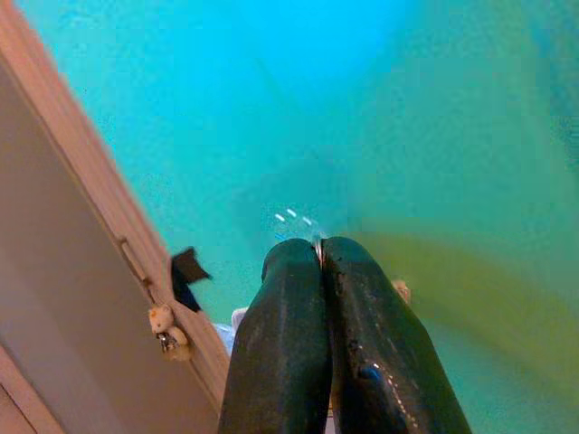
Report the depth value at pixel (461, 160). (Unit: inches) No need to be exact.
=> roughly 4 inches
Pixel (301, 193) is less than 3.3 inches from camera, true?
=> no
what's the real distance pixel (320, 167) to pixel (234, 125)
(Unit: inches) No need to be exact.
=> roughly 1 inch
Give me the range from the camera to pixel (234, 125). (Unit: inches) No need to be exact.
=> roughly 4 inches
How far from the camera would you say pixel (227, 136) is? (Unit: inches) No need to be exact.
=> roughly 4 inches
